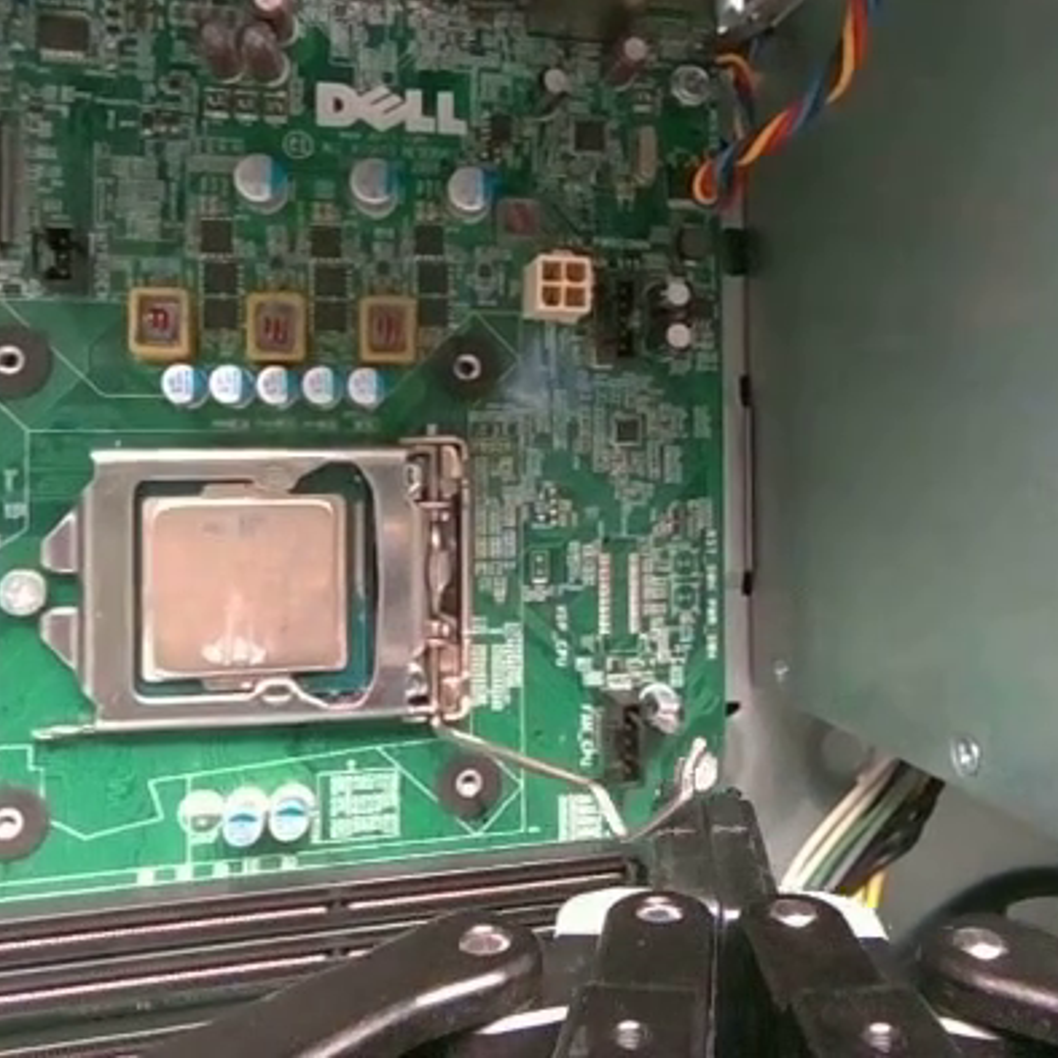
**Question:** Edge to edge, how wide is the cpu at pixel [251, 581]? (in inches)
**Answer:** 1.3 inches

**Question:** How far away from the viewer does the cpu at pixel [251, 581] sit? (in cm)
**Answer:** 17.5 centimetres

